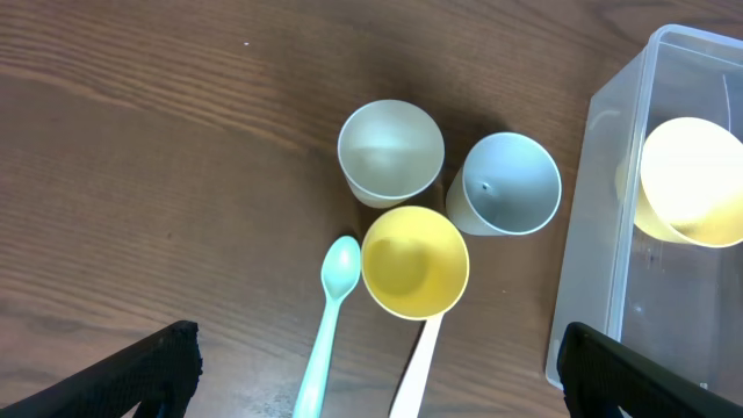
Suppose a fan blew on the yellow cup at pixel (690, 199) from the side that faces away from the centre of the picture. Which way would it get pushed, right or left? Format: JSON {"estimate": "left"}
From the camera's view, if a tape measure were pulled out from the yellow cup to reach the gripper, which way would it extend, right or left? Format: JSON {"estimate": "left"}
